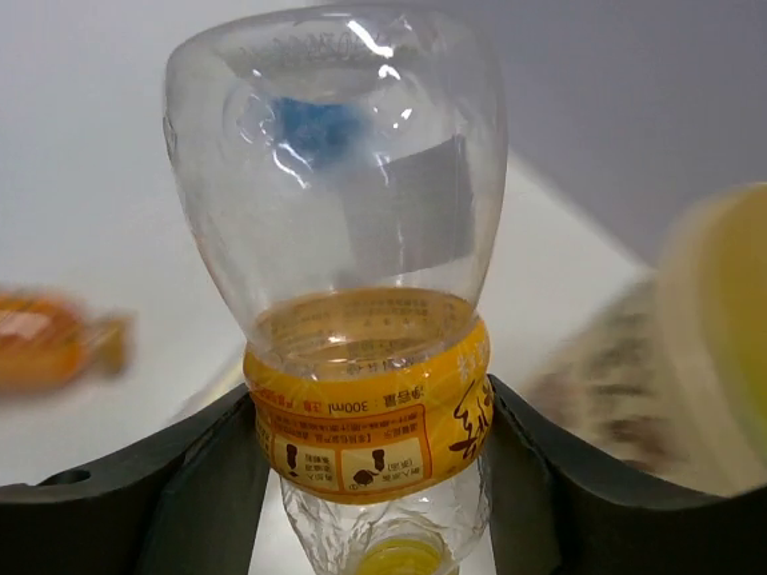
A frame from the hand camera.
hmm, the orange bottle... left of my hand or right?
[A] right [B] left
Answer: B
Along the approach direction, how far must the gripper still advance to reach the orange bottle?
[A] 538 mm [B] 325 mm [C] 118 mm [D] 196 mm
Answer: C
